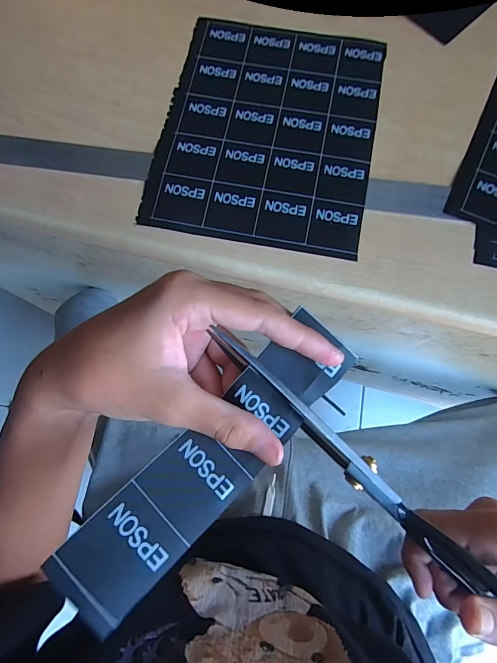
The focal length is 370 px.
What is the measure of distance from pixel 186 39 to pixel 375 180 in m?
0.212

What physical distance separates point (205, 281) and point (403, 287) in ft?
0.551

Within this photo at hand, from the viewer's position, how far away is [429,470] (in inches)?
18.16

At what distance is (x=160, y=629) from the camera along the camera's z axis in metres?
0.241

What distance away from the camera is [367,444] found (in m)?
0.488

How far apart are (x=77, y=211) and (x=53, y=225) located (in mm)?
23

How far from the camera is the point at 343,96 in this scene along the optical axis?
0.317 metres

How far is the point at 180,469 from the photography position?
17.7 centimetres

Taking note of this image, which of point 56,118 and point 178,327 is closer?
point 178,327

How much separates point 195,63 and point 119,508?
35.2 centimetres

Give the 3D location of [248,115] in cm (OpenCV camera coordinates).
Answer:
(0.0, -18.1, 31.3)

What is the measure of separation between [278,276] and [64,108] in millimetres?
234

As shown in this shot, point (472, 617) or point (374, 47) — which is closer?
point (472, 617)

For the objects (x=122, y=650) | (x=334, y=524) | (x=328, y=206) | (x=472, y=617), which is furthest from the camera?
(x=334, y=524)

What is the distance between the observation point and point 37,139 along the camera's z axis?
311 millimetres

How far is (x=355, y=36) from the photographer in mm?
331

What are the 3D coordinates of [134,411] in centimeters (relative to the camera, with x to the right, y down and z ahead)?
(-5.3, 3.7, 17.3)

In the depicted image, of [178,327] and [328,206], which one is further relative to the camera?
[328,206]

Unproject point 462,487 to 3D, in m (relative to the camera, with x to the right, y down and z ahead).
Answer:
(0.252, 0.184, 0.442)

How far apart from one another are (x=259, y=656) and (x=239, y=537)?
11.2cm

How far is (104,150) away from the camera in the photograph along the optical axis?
30.5cm

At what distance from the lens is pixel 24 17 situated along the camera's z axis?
340 millimetres

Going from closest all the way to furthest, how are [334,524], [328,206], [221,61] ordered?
[328,206] < [221,61] < [334,524]
